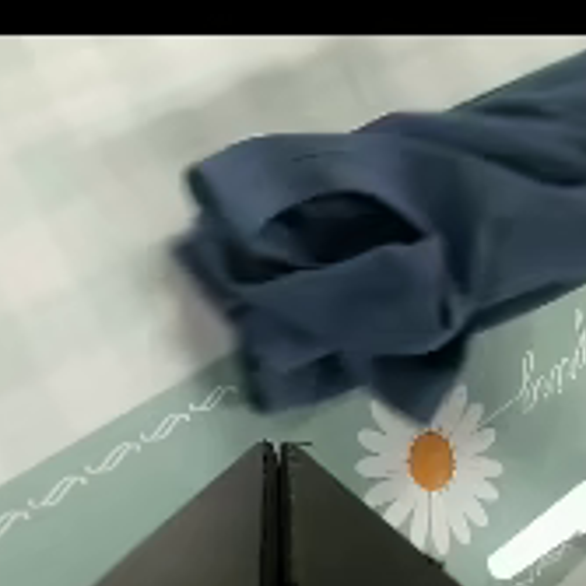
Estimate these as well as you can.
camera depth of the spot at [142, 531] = 0.454 meters
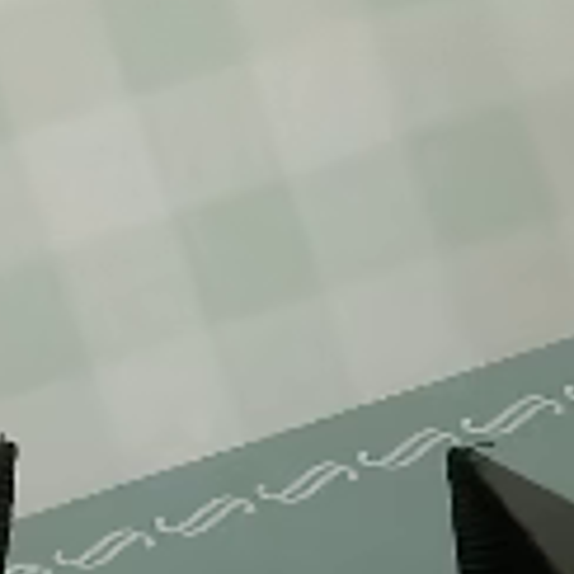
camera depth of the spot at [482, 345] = 0.365 meters
